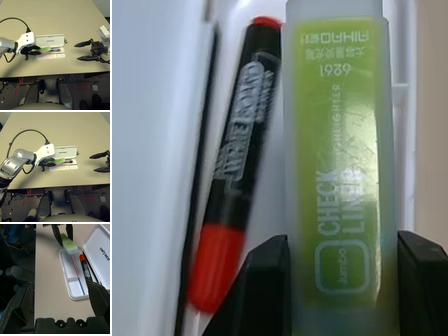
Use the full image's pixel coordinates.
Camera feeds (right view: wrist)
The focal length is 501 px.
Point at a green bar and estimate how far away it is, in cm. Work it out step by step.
Position in the image: (334, 158)
Opposite edges: (289, 222), (395, 221)
Size in the image = sqrt((395 - 289)^2 + (222 - 221)^2) = 106 px
Real size: about 2.4 cm
Depth = focal length * real size / size in the image = 501 * 2.4 / 106 = 11.3 cm
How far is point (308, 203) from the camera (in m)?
0.11
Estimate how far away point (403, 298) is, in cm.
10.7
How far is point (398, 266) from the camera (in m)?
0.11
